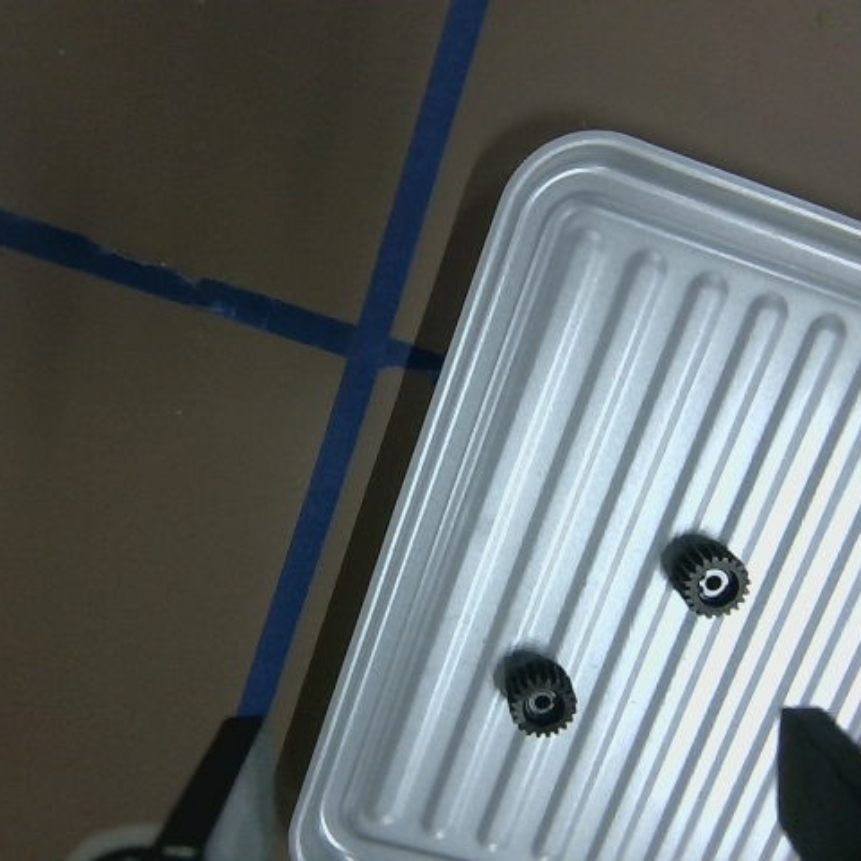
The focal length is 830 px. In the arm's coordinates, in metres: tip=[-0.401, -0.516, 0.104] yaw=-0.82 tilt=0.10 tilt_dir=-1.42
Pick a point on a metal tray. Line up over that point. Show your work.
Metal tray: pixel (695, 350)
Going straight down, the gripper lands at: (471, 563)
Offset right in the picture ≈ 0.070 m
Offset up in the picture ≈ 0.066 m
Picture right, in the arm's axes = (cos(yaw), sin(yaw)) = (cos(-0.82), sin(-0.82)) = (0.682, -0.731)
Picture up, in the arm's axes = (-sin(yaw), cos(yaw)) = (0.731, 0.682)
Move = offset right * picture right + offset up * picture up = 0.070 * (0.682, -0.731) + 0.066 * (0.731, 0.682) = (0.096, -0.006) m
New position = tip + move = (-0.401, -0.516) + (0.096, -0.006) = (-0.305, -0.522) m
Distance to move = sqrt(0.096^2 + (-0.006)^2) = 0.096 m
Already lined up (within 0.02 m)? 0.096 >= 0.02, so no
